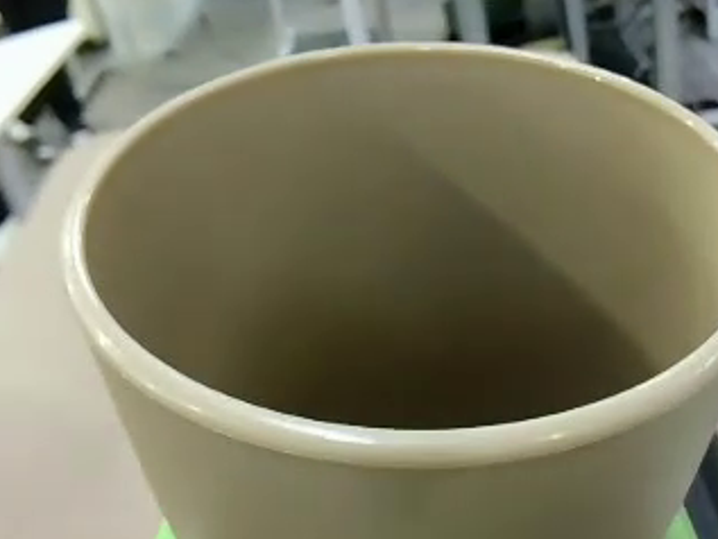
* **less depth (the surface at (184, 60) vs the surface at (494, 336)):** surface at (494, 336)
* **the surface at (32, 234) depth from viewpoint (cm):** 78
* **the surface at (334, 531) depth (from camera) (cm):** 7
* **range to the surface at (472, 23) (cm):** 209
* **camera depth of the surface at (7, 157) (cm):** 126
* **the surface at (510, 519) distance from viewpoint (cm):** 7
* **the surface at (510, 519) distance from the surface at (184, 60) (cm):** 392
